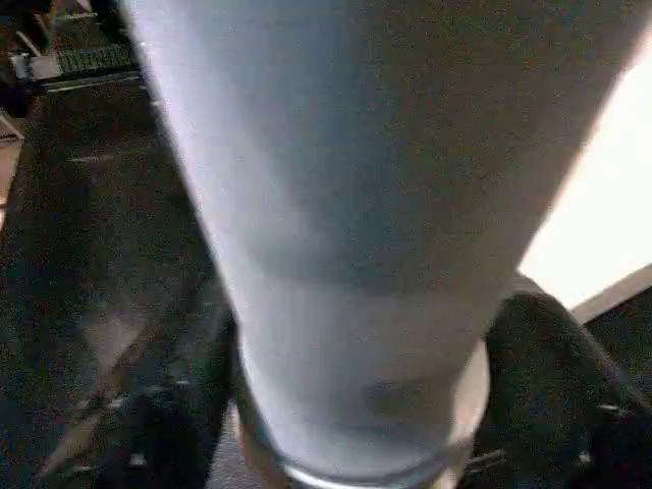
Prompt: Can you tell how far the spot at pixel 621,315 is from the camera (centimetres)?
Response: Looks like 14.2 centimetres.

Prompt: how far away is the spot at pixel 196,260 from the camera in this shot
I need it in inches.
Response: Approximately 6.2 inches.

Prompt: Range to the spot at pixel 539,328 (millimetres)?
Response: I'd say 72 millimetres.

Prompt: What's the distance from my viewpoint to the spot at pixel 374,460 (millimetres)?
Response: 75 millimetres, roughly.

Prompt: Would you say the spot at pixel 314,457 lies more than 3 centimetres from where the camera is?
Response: yes

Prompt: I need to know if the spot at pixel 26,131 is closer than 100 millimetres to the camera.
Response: no

